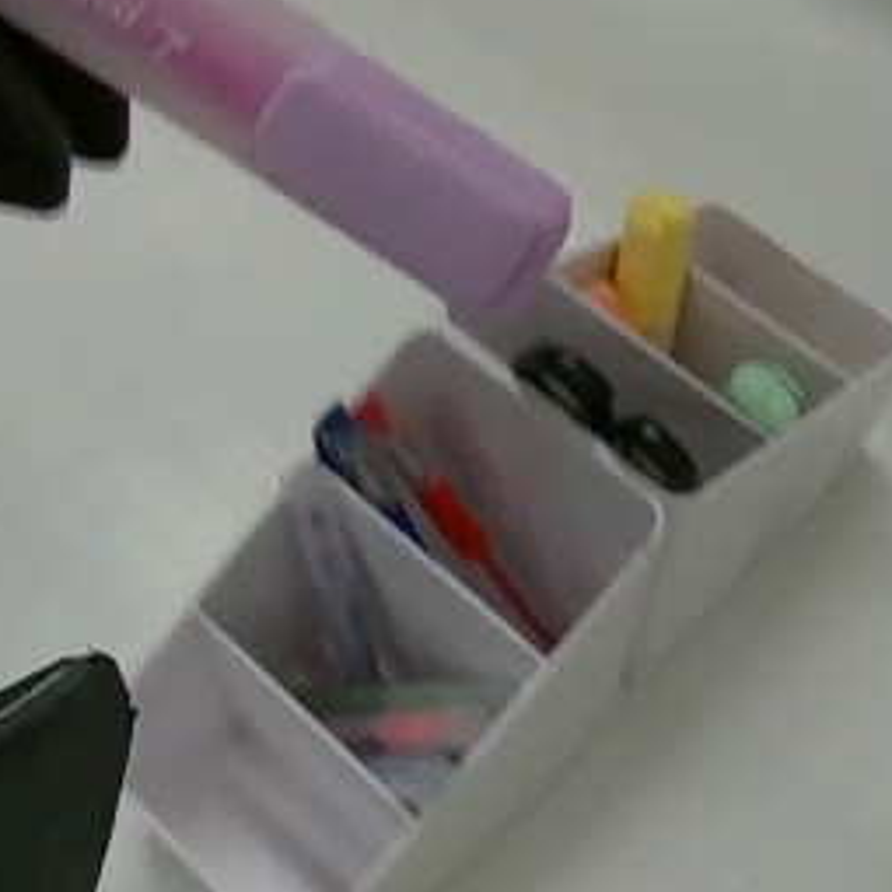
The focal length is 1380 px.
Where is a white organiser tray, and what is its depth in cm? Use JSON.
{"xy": [267, 809], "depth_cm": 45.5}
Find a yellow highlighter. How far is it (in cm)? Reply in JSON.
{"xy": [655, 239], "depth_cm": 44.5}
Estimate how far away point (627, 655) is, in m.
0.439
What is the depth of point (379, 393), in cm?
40.0
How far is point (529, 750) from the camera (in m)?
0.410
